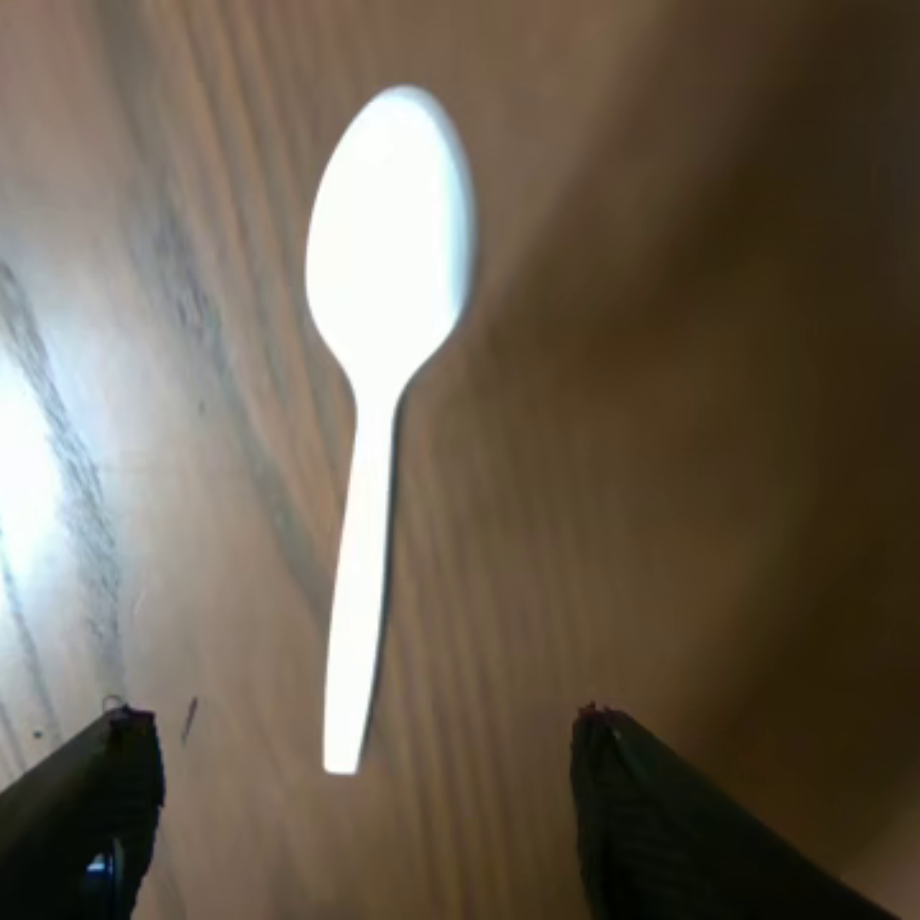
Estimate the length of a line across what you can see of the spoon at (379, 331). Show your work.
Real span ~ 15.9 cm
Edges: (324, 741), (412, 87)
Span in the image = sqrt((412 - 324)**2 + (741 - 87)**2) = 660 px
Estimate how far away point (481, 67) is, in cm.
17.7
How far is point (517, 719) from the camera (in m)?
0.219
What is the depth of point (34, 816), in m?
0.066
